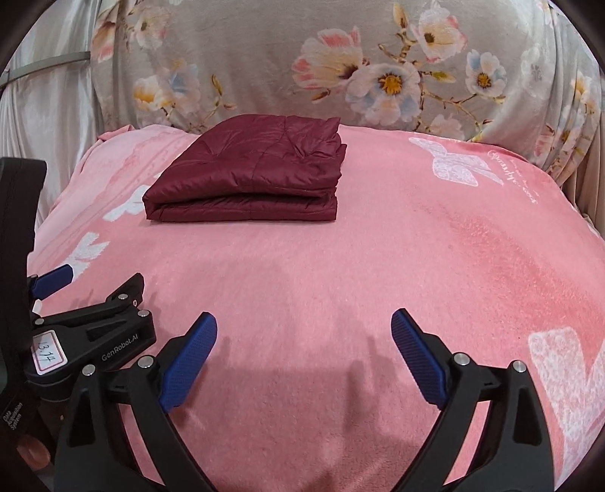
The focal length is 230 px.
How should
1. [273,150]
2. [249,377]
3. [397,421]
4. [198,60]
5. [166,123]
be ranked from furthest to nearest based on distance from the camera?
[166,123] > [198,60] > [273,150] > [249,377] > [397,421]

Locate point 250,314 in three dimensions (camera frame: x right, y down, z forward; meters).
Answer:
(-0.038, 0.051, 0.165)

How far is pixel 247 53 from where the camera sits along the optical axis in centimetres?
42.4

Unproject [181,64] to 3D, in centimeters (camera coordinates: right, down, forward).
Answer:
(-33.8, -50.6, 43.7)

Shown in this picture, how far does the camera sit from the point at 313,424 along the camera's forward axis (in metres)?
0.102

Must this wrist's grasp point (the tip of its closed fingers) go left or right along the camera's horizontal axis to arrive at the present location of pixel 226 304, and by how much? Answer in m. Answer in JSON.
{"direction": "left", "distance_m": 0.061}

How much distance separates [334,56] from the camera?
1.385 feet

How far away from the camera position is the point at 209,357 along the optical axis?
0.444ft

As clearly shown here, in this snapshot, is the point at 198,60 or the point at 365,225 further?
the point at 198,60

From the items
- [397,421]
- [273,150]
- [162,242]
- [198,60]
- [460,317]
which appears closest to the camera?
[397,421]

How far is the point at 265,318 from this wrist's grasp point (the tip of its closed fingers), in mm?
46

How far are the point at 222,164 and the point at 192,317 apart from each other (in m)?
0.170

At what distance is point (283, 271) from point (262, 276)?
1.9 cm

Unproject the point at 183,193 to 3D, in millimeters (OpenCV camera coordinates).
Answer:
(-137, -61, 241)

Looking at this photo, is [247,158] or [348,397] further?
[247,158]

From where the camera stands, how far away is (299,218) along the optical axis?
0.253 meters

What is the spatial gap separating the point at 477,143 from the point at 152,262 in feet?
2.685

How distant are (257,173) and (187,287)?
13.2 cm

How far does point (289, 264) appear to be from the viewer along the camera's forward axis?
0.676 ft

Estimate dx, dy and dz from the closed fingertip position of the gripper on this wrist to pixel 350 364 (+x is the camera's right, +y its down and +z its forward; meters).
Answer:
(0.030, 0.039, 0.003)

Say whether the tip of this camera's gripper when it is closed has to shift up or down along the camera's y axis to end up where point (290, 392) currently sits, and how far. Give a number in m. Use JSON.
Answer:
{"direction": "down", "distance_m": 0.051}

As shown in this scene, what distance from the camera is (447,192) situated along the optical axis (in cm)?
31.6

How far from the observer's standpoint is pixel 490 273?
0.182 metres

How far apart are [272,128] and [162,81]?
1.687 ft

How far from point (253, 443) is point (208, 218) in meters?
0.236

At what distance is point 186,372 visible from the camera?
0.075 m

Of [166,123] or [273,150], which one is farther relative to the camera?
[166,123]
